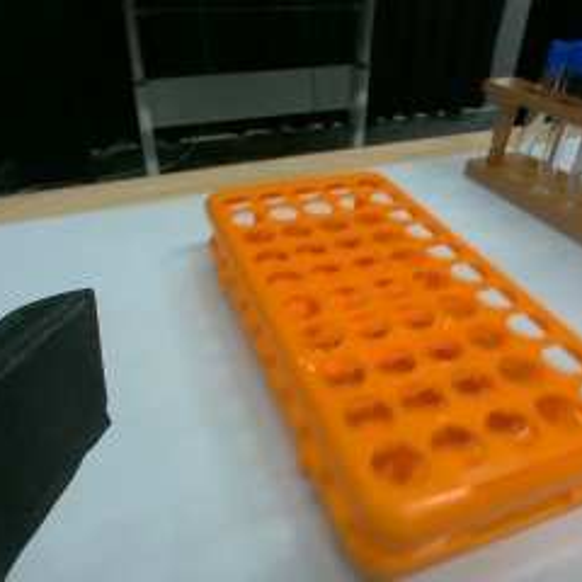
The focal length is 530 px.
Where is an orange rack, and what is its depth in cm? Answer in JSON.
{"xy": [432, 374], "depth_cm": 20.6}
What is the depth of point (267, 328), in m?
0.233
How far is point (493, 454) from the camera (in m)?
0.175
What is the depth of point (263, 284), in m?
0.252
